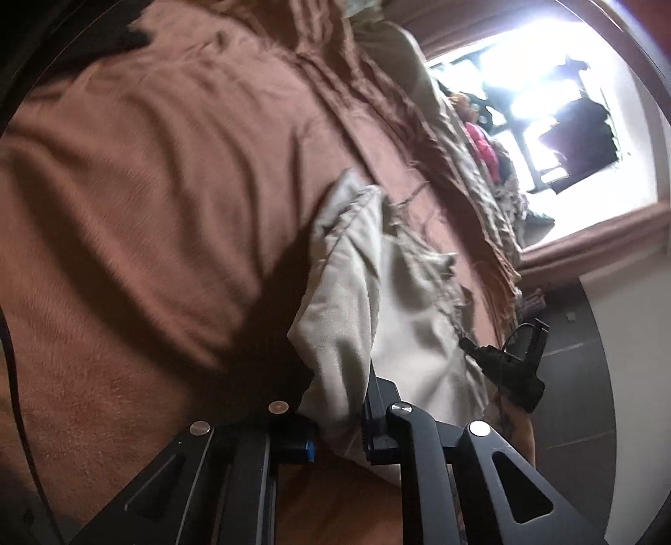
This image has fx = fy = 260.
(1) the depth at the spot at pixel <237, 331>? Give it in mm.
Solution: 154 mm.
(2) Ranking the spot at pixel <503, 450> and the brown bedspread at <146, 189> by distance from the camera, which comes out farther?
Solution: The brown bedspread at <146, 189>.
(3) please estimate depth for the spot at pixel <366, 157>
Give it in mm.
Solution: 394 mm.
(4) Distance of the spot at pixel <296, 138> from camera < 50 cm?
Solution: Yes.
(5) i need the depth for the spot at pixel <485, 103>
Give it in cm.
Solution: 137.7 cm.
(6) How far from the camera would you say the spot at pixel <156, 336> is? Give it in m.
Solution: 0.109 m.
